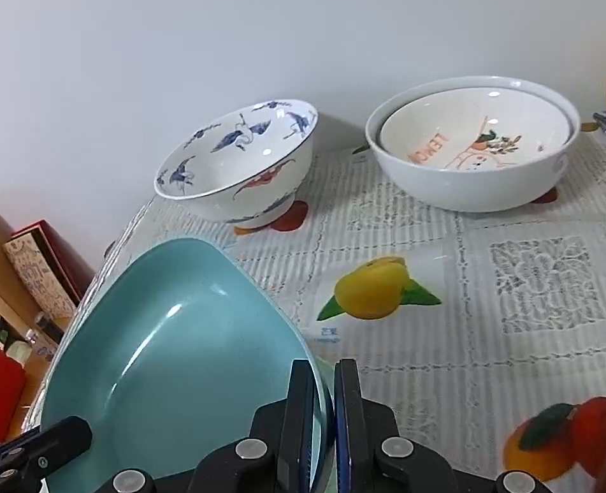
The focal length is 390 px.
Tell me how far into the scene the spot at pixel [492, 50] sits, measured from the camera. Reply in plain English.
From the viewpoint of this photo, the spot at pixel [492, 50] is 35.9cm away.
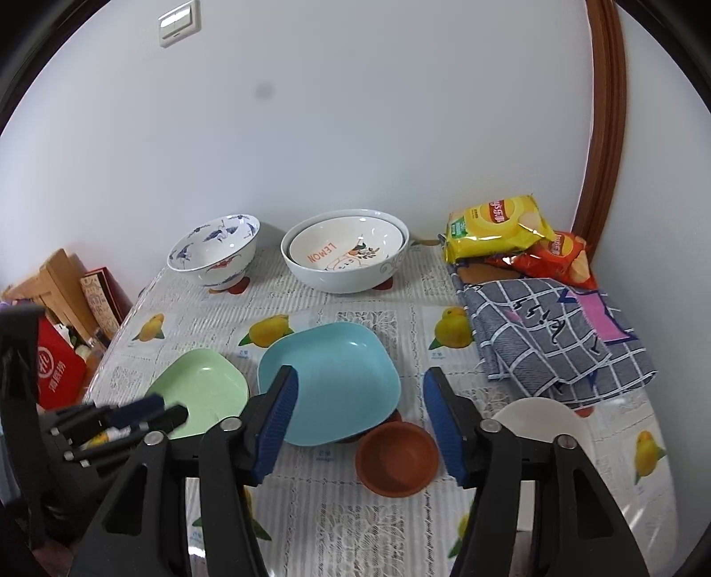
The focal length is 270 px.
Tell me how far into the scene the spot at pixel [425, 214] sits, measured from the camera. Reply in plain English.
From the viewpoint of this photo, the spot at pixel [425, 214] is 49.5cm away.
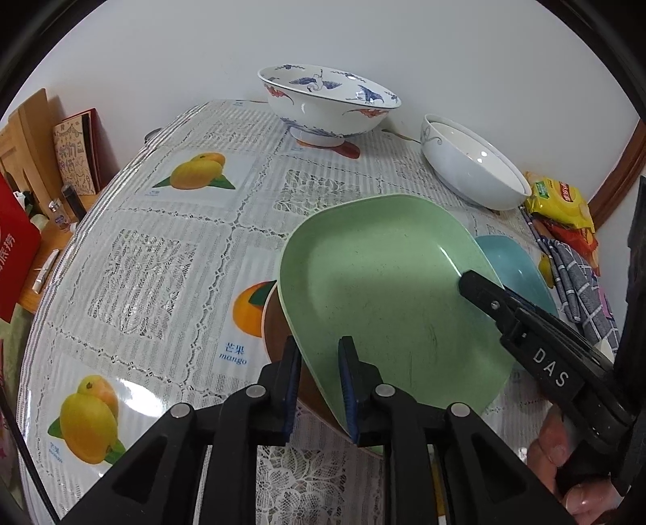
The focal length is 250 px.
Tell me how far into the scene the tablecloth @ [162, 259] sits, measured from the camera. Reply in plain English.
From the viewpoint of this photo, the tablecloth @ [162, 259] is 15.8cm away.
